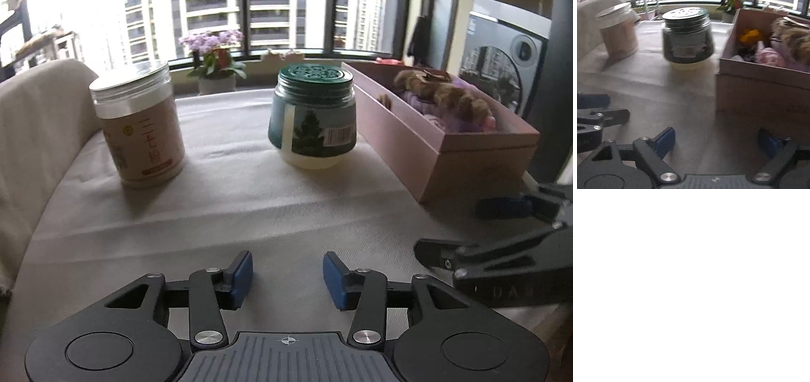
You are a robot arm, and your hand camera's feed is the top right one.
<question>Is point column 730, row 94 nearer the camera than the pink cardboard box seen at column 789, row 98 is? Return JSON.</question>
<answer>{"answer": false}</answer>
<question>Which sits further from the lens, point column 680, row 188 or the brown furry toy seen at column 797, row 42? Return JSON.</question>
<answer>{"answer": "brown furry toy seen at column 797, row 42"}</answer>
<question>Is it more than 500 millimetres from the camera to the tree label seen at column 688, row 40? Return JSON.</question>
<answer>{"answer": false}</answer>
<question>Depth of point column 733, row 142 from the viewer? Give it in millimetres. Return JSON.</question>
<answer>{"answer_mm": 158}</answer>
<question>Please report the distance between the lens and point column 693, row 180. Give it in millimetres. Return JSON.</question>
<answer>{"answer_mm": 56}</answer>
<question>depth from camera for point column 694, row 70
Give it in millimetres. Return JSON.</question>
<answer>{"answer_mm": 253}</answer>
